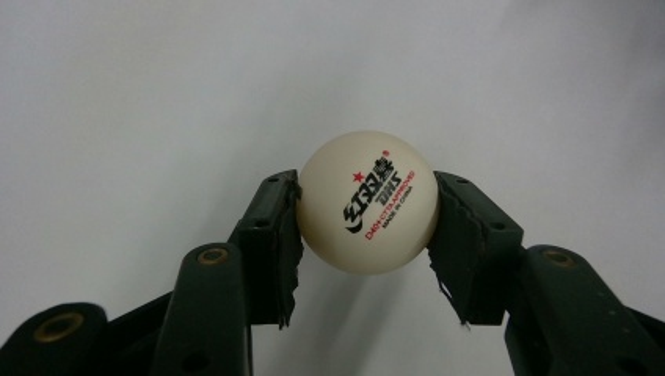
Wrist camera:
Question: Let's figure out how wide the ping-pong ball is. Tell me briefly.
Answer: Best guess: 32 mm.

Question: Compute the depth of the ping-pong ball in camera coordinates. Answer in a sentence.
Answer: I'd say 72 mm.

